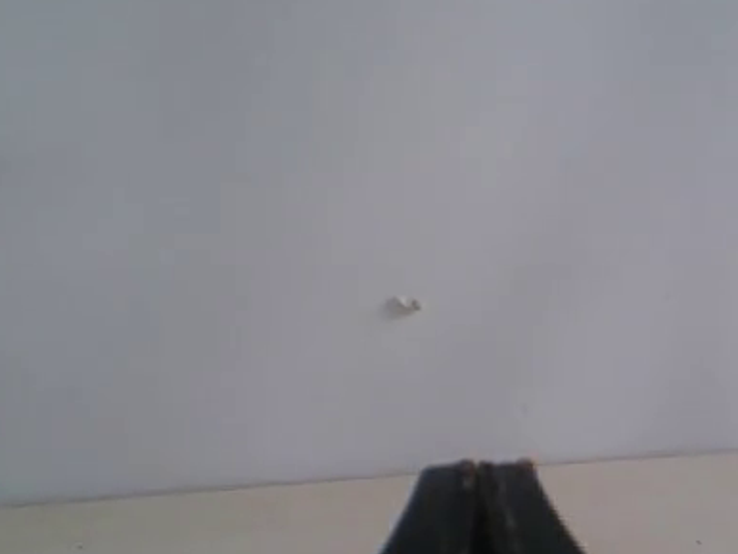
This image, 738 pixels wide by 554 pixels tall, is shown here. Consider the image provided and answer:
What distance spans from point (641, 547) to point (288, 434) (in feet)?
0.774

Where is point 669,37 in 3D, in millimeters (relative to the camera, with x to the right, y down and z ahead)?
(178, -142, 548)

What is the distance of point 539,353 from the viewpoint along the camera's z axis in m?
0.625

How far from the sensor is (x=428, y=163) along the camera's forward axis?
0.563 m

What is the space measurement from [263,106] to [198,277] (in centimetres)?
11.0

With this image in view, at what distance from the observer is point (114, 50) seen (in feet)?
1.697

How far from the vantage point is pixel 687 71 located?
1.831 feet

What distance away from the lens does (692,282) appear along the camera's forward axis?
2.029 ft

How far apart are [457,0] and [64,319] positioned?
0.957 feet

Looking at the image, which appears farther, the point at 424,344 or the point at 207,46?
the point at 424,344

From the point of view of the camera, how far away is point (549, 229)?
59.0cm

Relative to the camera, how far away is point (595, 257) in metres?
0.601

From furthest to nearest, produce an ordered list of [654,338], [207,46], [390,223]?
[654,338]
[390,223]
[207,46]

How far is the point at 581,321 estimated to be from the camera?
24.36 inches

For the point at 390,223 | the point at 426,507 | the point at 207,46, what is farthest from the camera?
the point at 390,223

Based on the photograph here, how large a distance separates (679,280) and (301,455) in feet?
0.911

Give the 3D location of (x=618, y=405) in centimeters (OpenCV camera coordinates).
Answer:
(17.5, 9.0, 65.0)

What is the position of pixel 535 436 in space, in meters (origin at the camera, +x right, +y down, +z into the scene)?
(0.116, 0.111, 0.651)

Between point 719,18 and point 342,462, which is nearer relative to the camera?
point 719,18

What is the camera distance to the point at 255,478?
0.634m

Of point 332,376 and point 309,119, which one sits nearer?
point 309,119

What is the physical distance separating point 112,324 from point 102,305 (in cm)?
1.3

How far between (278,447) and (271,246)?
141 mm
